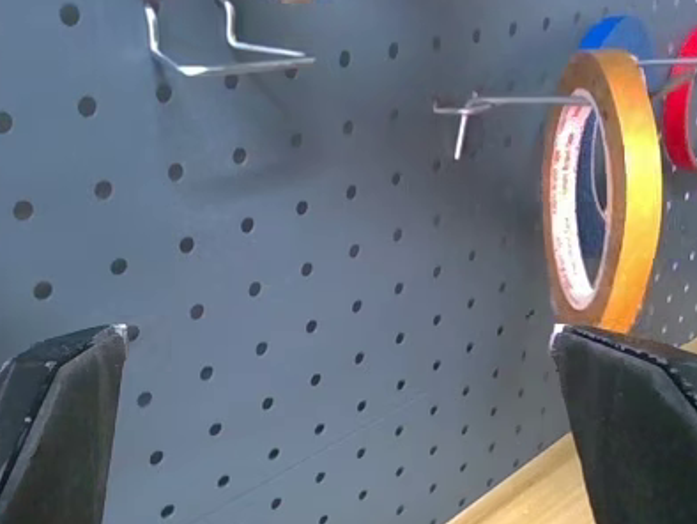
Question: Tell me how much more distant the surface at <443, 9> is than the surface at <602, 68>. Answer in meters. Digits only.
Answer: 0.044

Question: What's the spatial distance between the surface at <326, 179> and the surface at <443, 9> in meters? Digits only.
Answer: 0.083

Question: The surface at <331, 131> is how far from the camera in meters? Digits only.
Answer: 0.258

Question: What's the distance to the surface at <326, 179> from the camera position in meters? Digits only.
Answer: 0.262

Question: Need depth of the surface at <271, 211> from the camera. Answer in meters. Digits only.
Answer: 0.249

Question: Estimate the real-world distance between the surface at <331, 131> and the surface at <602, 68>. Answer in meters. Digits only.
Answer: 0.092

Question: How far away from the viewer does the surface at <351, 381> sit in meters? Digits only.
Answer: 0.300

